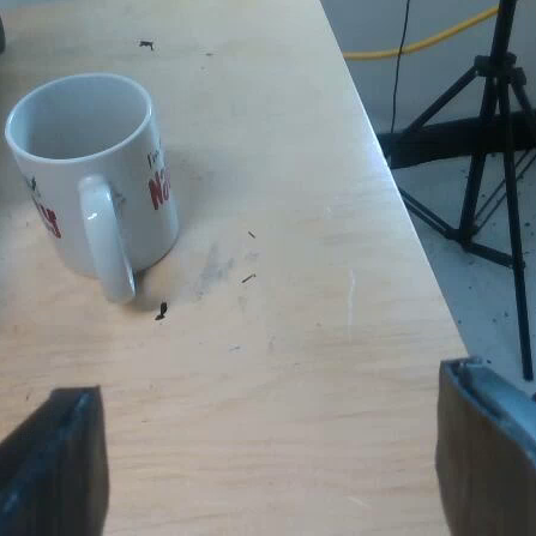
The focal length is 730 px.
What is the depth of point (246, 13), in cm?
65.9
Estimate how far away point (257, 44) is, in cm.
62.3
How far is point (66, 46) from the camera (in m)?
0.642
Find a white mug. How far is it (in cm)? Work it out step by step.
Location: (83, 133)
Edge pixels: (61, 78), (143, 269)
Span in the image = sqrt((143 - 61)**2 + (269 - 78)**2) = 208 px
True span ~ 12.2 cm
Distance from the camera = focal length * true span / span in the image = 730 * 12.2 / 208 = 42.8 cm
